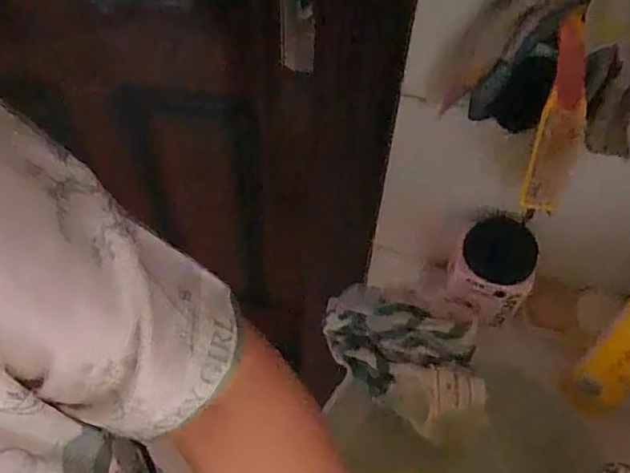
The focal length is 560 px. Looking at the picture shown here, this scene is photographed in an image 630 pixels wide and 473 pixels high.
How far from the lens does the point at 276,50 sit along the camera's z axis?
2.419ft

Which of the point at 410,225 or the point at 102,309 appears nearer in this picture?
the point at 102,309

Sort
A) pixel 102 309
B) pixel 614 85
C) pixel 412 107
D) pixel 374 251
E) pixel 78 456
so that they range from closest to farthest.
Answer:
pixel 102 309, pixel 78 456, pixel 614 85, pixel 412 107, pixel 374 251

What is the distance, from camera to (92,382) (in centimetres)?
24.4

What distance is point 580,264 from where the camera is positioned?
67.1 cm

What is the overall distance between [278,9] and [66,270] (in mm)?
540

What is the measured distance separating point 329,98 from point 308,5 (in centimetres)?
14.8

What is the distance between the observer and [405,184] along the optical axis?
0.688 metres

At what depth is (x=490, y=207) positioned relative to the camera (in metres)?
0.657

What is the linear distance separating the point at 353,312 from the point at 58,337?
1.366 feet

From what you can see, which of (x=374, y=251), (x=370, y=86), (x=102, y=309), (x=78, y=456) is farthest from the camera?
(x=374, y=251)

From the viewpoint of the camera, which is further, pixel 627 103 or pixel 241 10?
pixel 241 10

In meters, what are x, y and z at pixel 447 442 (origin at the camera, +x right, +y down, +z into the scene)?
(0.140, 0.218, 0.598)

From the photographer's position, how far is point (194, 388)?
27.1cm

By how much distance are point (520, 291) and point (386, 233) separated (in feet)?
0.691

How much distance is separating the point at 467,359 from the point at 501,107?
27.0 centimetres

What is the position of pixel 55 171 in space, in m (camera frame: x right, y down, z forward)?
(-0.102, -0.025, 0.223)

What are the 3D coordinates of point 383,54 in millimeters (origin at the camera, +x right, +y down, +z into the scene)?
(79, -208, 647)

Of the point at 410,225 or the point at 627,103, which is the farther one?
the point at 410,225

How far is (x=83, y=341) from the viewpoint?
23.0cm

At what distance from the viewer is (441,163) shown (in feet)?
2.082

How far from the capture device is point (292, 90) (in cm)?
77.2
